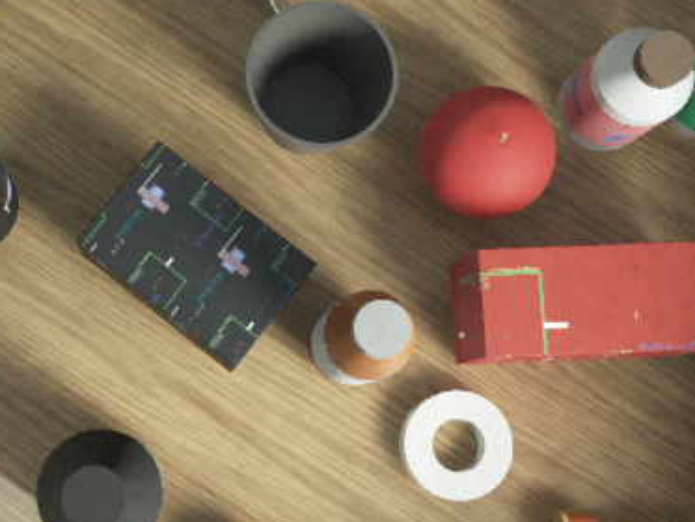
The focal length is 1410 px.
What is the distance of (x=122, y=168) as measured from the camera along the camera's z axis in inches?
34.35

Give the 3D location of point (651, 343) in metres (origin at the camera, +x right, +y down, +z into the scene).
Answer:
(0.168, 0.046, 0.818)

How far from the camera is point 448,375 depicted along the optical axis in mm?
883

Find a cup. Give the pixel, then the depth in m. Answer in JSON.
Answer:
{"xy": [321, 77], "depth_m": 0.892}

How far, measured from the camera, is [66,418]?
849mm

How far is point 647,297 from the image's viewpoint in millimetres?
821

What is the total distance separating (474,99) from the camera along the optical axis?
840 millimetres

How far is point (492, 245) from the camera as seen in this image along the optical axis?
897 mm

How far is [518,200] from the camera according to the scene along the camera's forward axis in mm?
845

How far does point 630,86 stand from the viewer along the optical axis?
2.677 feet
